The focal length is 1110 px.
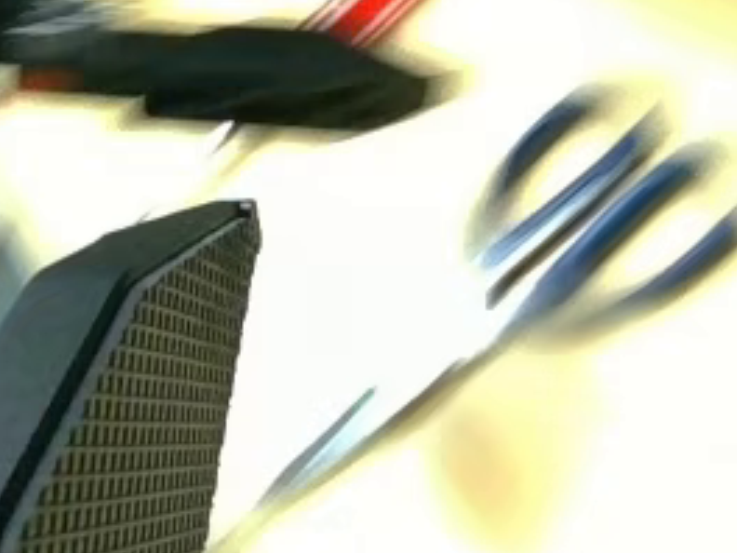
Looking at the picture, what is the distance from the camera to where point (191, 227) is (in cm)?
9.5

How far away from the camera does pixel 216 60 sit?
0.731ft

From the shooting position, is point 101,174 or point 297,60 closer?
point 297,60

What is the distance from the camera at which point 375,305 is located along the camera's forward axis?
1.194ft

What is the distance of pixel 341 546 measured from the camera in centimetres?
32.4

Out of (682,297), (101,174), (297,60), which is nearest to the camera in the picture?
(297,60)

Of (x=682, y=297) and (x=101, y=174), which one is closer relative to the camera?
(x=682, y=297)

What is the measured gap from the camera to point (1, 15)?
21.7 cm

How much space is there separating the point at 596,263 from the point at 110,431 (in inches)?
10.96

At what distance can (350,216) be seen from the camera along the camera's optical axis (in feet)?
1.27

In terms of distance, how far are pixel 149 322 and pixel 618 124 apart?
30.4 centimetres

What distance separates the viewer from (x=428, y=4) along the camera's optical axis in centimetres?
43.3

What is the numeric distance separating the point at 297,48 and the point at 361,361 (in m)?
0.15

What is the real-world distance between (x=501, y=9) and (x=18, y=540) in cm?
37.5

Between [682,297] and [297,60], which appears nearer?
[297,60]

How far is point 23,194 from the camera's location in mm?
461

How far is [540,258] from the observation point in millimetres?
347

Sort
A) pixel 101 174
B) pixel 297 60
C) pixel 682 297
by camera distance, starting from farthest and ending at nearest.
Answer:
pixel 101 174, pixel 682 297, pixel 297 60

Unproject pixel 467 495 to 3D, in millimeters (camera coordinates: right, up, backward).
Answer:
(29, -61, -318)

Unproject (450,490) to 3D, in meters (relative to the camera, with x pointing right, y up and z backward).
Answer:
(0.024, -0.059, -0.320)

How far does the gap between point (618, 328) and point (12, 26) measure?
18.9 centimetres

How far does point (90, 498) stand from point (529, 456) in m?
0.26

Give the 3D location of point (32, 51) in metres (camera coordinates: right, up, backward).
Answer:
(-0.065, 0.044, -0.220)
